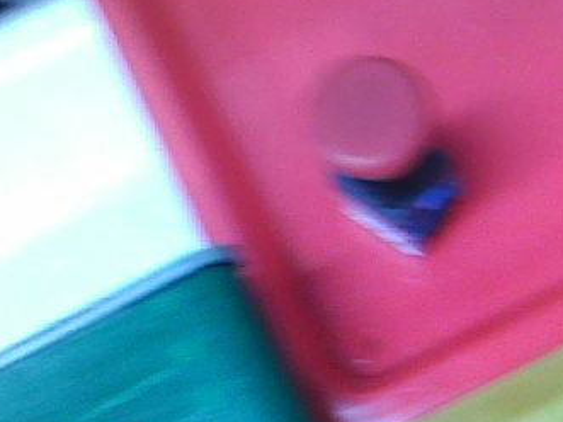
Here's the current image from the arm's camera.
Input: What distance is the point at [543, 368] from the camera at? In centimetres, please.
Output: 26.0 centimetres.
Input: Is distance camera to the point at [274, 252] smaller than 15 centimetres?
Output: No.
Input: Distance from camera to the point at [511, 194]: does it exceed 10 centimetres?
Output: Yes.
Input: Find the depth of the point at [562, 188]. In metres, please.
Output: 0.305 metres.
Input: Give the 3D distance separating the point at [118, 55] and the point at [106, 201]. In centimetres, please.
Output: 5.8 centimetres.
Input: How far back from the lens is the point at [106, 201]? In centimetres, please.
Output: 35.0 centimetres.
